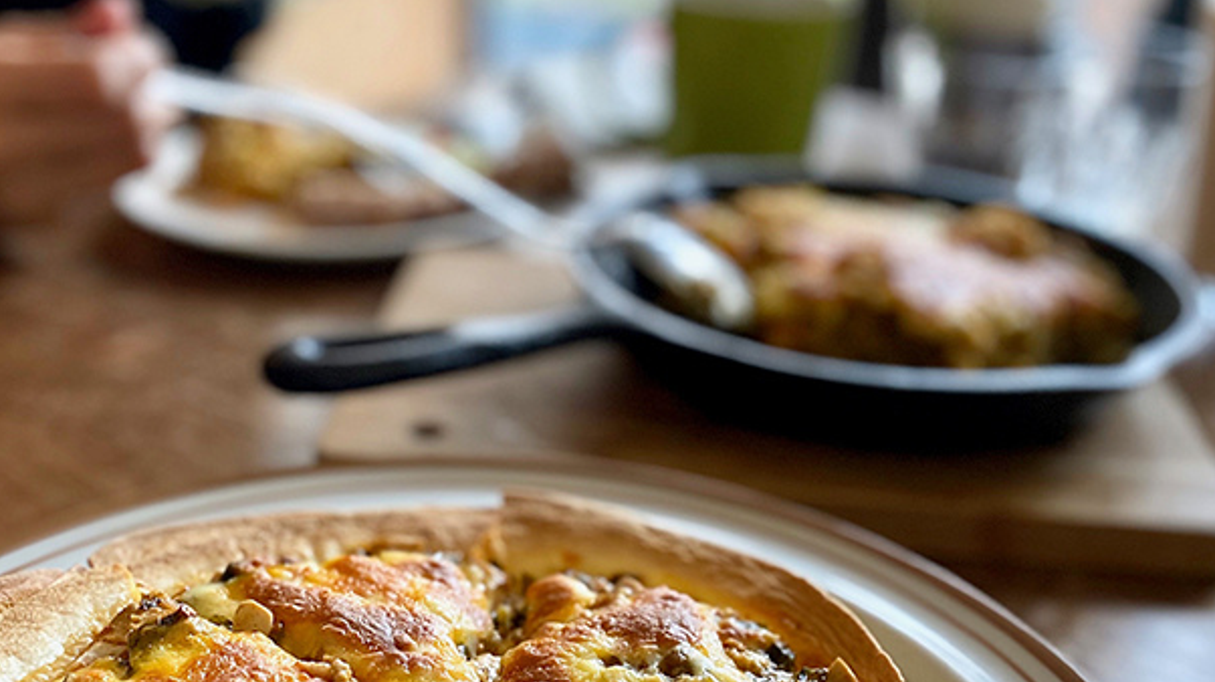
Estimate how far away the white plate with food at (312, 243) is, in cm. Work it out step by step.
Edges: (178, 125), (489, 241)
True size ≈ 15.9 cm
Size in pixels = √((489 − 178)² + (241 − 125)²) = 332 px
Focal length ≈ 1520 px
Distance = focal length × true size ÷ size in pixels = 1520 × 15.9 ÷ 332 = 72.8 cm
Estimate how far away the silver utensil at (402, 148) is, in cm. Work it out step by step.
Edges: (152, 87), (754, 303)
True size ≈ 29.0 cm
Size in pixels = √((754 − 152)² + (303 − 87)²) = 640 px
Distance = focal length × true size ÷ size in pixels = 1520 × 29.0 ÷ 640 = 68.9 cm
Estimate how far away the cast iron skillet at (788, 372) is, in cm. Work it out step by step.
Edges: (286, 342), (1119, 395)
True size ≈ 28.1 cm
Size in pixels = √((1119 − 286)² + (395 − 342)²) = 835 px
Distance = focal length × true size ÷ size in pixels = 1520 × 28.1 ÷ 835 = 51.2 cm
